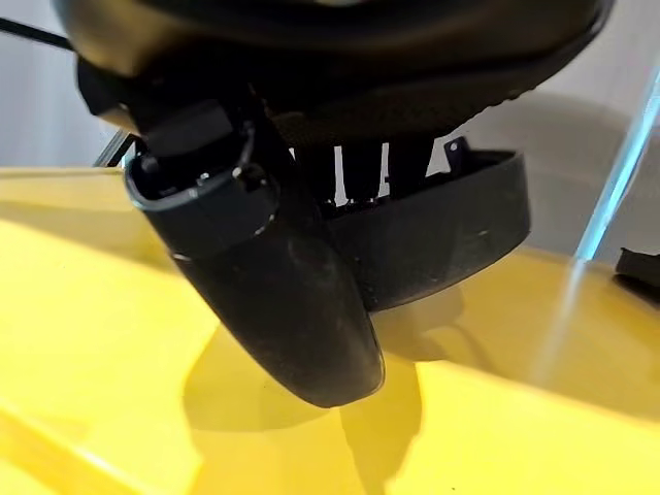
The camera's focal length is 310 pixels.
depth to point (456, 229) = 3.7 inches
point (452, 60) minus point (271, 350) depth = -1.0 inches
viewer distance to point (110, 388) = 5.3 inches
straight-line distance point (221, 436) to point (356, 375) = 2.7 inches
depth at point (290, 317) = 3.2 inches
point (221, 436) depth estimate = 4.9 inches
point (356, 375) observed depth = 3.7 inches
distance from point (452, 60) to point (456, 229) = 1.9 inches
